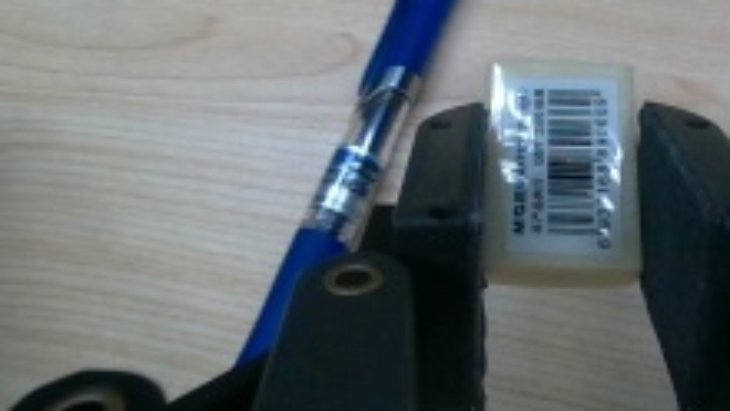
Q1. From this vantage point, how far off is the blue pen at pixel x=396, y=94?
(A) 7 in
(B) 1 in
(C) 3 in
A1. A

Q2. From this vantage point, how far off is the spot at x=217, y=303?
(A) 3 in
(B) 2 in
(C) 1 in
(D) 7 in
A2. D

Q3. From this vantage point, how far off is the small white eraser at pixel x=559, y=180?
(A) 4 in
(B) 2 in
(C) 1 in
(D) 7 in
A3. A

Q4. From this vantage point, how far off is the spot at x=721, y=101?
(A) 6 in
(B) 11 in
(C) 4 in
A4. A

